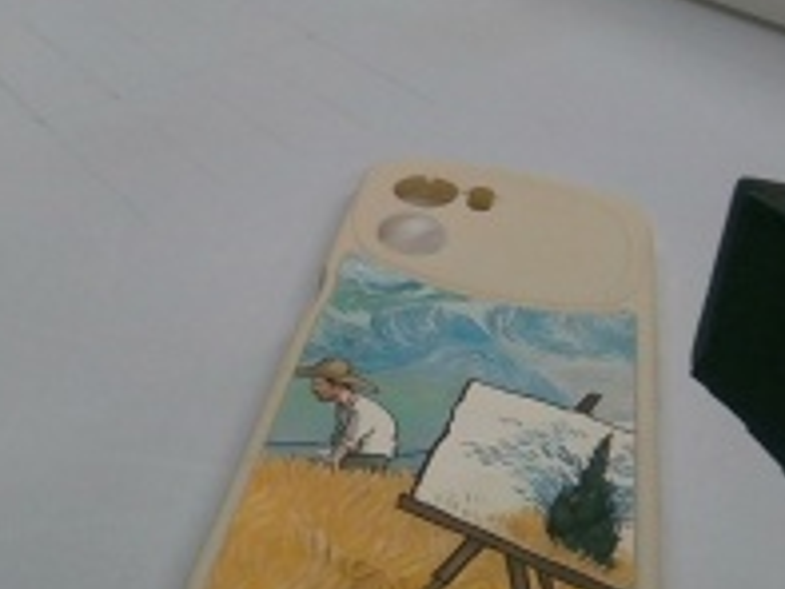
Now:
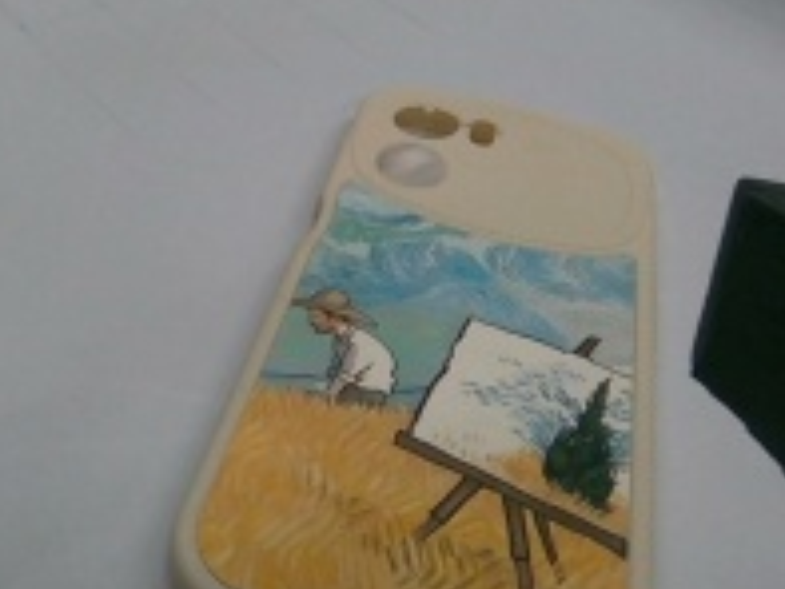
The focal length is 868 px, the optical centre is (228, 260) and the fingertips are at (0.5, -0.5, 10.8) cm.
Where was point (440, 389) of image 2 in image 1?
[441, 452]
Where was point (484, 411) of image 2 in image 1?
[486, 472]
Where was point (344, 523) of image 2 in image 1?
[348, 587]
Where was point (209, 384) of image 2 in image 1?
[216, 454]
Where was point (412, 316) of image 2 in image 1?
[413, 381]
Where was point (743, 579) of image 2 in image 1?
out of view
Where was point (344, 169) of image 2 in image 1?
[346, 240]
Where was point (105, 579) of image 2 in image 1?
out of view
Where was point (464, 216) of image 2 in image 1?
[463, 281]
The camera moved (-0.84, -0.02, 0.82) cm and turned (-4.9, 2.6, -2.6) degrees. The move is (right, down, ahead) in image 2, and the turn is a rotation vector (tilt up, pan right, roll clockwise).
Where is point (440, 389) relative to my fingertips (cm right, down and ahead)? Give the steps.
Match in image 1: (441, 452)
Lens distortion: small
With the camera's turn undone = (441, 452) rotated by (4.9, -2.6, 2.6) degrees = (390, 382)
Parallax in x = 390 − 440 = -50 px
Pixels from centre = 390 − 228 = 162 px
Depth = (focal length × move right − pixels from centre × move ahead) ÷ parallax = (868 × (-0.84) − 162 × 0.82) ÷ (-50) = (-729.12 − 132.84) ÷ (-50) = -861.96 ÷ (-50) = 17.2 cm
Right of the camera = (x − centre x) × depth ÷ focal length = (440 − 228) × 17.2 ÷ 868 = 4.2 cm
Down from the camera = (y − centre y) × depth ÷ focal length = (389 − 260) × 17.2 ÷ 868 = 2.6 cm
Offset = (right, down, depth) − fingertips = (4.2, 2.6, 17.2) − (0.5, -0.5, 10.8) = (3.7, 3.1, 6.4) cm
If I closed now, would that point be between the fingertips? no
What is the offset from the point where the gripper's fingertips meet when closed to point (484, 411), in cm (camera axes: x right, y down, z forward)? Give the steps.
Match in image 1: (486, 472)
Lens distortion: small
With the camera's turn undone = (486, 472) rotated by (4.9, -2.6, 2.6) degrees = (432, 403)
Parallax in x = 432 − 484 = -52 px
Pixels from centre = 432 − 228 = 204 px
Depth = (focal length × move right − pixels from centre × move ahead) ÷ parallax = (868 × (-0.84) − 204 × 0.82) ÷ (-52) = (-729.12 − 167.28) ÷ (-52) = -896.4 ÷ (-52) = 17.2 cm
Right of the camera = (x − centre x) × depth ÷ focal length = (484 − 228) × 17.2 ÷ 868 = 5.1 cm
Down from the camera = (y − centre y) × depth ÷ focal length = (411 − 260) × 17.2 ÷ 868 = 3.0 cm
Offset = (right, down, depth) − fingertips = (5.1, 3.0, 17.2) − (0.5, -0.5, 10.8) = (4.6, 3.5, 6.4) cm
If I closed now, would that point be between the fingertips? no
